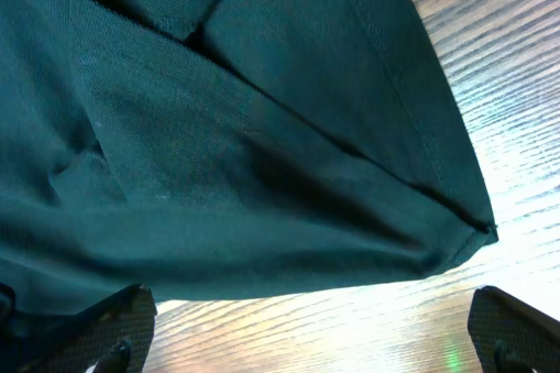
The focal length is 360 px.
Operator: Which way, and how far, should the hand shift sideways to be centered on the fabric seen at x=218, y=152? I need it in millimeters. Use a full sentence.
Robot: Relative to the jaws, the side-to-side position of the fabric seen at x=218, y=152 is 48 millimeters left.
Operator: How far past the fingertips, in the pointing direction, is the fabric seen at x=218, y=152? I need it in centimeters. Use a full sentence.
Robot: The along-axis distance from the fingertips to the fabric seen at x=218, y=152 works out to 9.8 centimeters.
